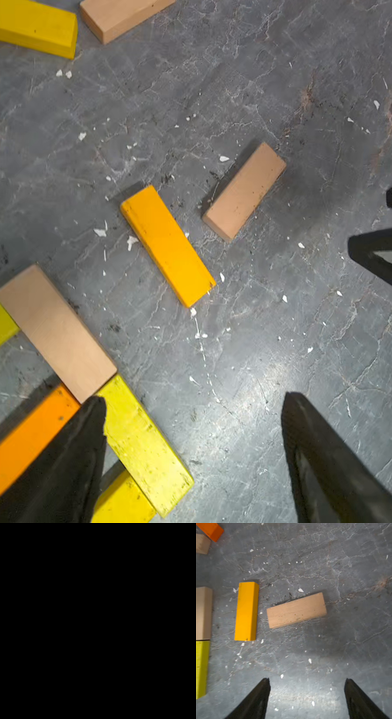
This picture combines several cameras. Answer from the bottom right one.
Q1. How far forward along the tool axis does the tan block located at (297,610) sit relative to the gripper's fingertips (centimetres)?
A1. 9.3 centimetres

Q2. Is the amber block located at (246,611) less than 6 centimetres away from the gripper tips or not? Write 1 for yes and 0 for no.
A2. 0

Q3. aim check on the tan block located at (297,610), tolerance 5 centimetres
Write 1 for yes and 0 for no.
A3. 1

